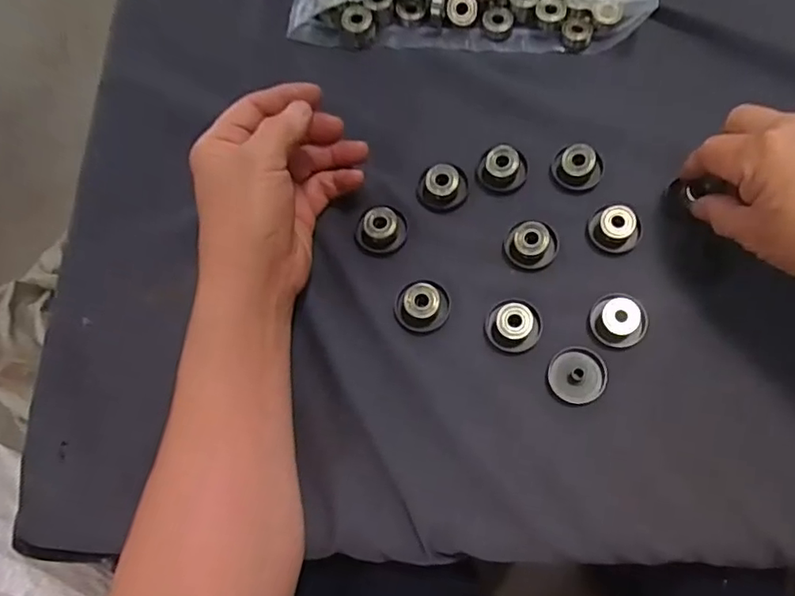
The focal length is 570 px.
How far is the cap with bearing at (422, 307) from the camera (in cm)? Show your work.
Edges: (395, 307), (449, 307)
Real size ≈ 3.2 cm
Apparent size = 449 − 395 = 54 px
Distance = focal length × real size ÷ apparent size = 570 × 3.2 ÷ 54 = 33.8 cm
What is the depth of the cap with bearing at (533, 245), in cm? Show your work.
Edges: (503, 245), (557, 245)
Real size ≈ 3.4 cm
Apparent size = 557 − 503 = 54 px
Distance = focal length × real size ÷ apparent size = 570 × 3.4 ÷ 54 = 35.9 cm
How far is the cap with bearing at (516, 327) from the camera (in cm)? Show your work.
Edges: (485, 327), (540, 327)
Real size ≈ 3.3 cm
Apparent size = 540 − 485 = 55 px
Distance = focal length × real size ÷ apparent size = 570 × 3.3 ÷ 55 = 34.2 cm
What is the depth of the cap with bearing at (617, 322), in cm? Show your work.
Edges: (588, 321), (647, 321)
Real size ≈ 3.5 cm
Apparent size = 647 − 588 = 59 px
Distance = focal length × real size ÷ apparent size = 570 × 3.5 ÷ 59 = 33.8 cm
